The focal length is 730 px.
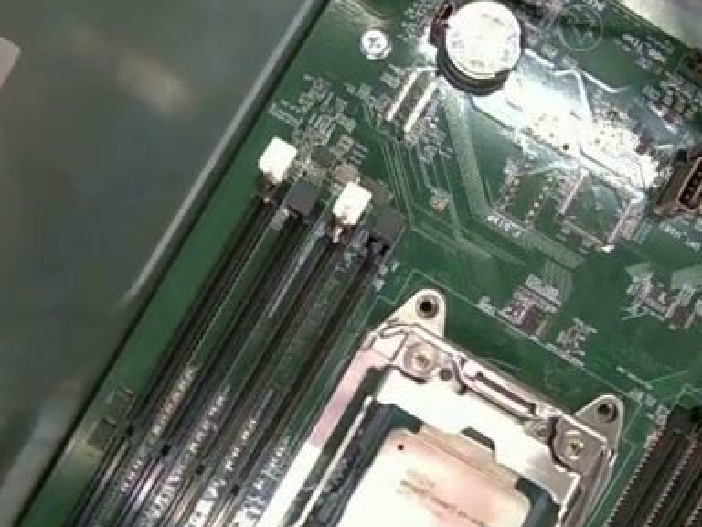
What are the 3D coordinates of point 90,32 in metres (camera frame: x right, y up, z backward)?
(-0.036, 0.032, -0.105)

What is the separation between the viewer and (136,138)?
0.14m

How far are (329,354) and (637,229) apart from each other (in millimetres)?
88

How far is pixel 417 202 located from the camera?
19.0cm

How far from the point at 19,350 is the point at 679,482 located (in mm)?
160

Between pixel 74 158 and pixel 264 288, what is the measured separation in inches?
2.90

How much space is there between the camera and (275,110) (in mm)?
193

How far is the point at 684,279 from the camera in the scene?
0.612ft

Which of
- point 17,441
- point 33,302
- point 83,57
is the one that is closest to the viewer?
point 83,57

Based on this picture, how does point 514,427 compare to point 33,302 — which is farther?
point 514,427

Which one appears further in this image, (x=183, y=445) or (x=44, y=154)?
(x=183, y=445)

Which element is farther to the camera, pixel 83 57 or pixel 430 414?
pixel 430 414

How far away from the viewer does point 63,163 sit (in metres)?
0.12

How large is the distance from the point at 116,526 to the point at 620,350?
14.0 cm

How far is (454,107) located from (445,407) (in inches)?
3.08

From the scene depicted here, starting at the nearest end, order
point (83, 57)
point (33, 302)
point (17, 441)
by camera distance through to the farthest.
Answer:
point (83, 57)
point (33, 302)
point (17, 441)

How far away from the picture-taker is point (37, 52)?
0.316ft

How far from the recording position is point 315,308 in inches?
7.39

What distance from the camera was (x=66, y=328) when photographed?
161 millimetres

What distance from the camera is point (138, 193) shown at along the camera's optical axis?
0.510ft

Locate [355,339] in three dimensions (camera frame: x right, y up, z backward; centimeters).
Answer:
(0.1, -2.0, -18.9)

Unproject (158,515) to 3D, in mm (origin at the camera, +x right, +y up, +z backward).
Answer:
(-50, -65, -189)

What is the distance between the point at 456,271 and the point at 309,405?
5.2 cm
